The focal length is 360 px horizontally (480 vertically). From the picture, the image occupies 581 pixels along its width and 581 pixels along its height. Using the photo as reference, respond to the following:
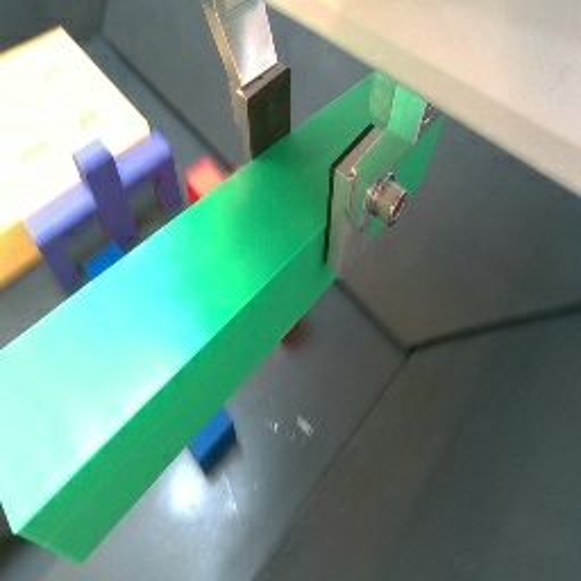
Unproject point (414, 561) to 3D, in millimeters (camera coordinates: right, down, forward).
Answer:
(84, 132, 228)

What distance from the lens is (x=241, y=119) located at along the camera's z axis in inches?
5.59

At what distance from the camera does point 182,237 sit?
124 millimetres

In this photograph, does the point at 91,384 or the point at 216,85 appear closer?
the point at 91,384

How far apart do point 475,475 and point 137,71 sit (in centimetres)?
61.7

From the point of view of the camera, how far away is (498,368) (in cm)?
30.3

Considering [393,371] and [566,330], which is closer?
[566,330]

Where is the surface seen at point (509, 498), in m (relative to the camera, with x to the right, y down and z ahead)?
(0.145, 0.101, 0.226)

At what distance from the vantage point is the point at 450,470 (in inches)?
10.19

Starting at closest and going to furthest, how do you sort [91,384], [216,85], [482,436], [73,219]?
1. [91,384]
2. [482,436]
3. [73,219]
4. [216,85]

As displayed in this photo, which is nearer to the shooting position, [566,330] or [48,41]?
[566,330]

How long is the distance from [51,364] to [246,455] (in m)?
0.252

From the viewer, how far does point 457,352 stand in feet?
1.117

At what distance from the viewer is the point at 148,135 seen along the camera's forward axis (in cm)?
44.4

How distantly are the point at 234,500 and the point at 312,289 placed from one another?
8.69 inches

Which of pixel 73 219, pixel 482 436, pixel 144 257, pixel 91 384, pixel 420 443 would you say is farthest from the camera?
pixel 73 219

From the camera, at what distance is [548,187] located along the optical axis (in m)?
0.302

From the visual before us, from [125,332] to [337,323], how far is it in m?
0.308

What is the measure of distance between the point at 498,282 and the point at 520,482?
0.481 ft

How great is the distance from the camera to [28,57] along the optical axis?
485 mm

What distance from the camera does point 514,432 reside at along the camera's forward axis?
25.5 centimetres

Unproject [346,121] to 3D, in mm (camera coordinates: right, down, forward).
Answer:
(29, -60, 167)

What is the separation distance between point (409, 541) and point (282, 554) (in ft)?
0.331
